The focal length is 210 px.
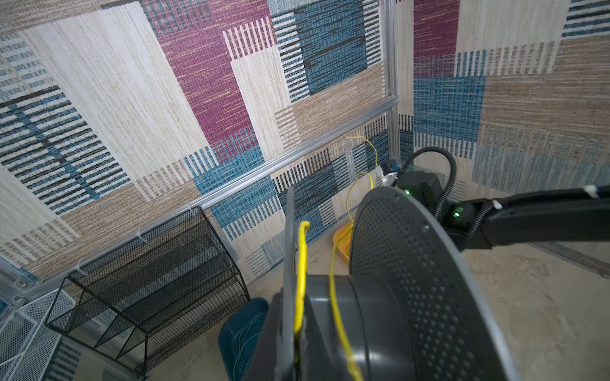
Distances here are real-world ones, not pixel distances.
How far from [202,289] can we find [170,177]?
1.255ft

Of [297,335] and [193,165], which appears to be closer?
[297,335]

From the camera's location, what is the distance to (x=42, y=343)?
41.5 cm

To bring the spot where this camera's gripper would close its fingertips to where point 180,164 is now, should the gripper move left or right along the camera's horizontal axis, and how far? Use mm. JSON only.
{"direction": "left", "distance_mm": 299}

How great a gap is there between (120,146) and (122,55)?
18.1 cm

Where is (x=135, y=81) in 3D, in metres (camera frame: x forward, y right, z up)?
(0.464, -0.341, 0.209)

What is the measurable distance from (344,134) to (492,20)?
458mm

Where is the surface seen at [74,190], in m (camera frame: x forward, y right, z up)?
(0.480, -0.492, -0.015)

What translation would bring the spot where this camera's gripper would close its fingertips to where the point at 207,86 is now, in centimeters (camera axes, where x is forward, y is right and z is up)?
(44.0, -21.1, 27.9)

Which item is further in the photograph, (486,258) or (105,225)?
(486,258)

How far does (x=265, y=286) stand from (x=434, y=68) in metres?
0.90

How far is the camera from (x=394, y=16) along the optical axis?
2.323 feet

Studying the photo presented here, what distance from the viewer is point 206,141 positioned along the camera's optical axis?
0.58 metres

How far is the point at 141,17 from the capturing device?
432 millimetres

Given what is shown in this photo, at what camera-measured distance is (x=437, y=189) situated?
1.344ft

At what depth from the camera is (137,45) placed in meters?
0.45

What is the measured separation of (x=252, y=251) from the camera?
2.587ft

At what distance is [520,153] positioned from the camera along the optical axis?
0.59 m

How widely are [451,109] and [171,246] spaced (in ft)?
3.09

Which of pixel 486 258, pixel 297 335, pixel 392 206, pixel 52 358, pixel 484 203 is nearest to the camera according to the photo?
pixel 297 335

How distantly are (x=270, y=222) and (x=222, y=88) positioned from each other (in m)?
0.44

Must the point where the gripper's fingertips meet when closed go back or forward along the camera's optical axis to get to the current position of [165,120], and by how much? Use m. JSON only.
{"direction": "forward", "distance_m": 0.423}

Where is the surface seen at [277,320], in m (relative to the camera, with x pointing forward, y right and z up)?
(0.076, -0.005, -0.045)

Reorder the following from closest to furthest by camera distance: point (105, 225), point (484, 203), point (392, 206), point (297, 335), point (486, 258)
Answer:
point (297, 335), point (392, 206), point (484, 203), point (105, 225), point (486, 258)

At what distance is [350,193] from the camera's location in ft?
3.11

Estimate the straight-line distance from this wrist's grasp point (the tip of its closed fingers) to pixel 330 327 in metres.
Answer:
0.03

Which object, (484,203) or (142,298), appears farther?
(142,298)
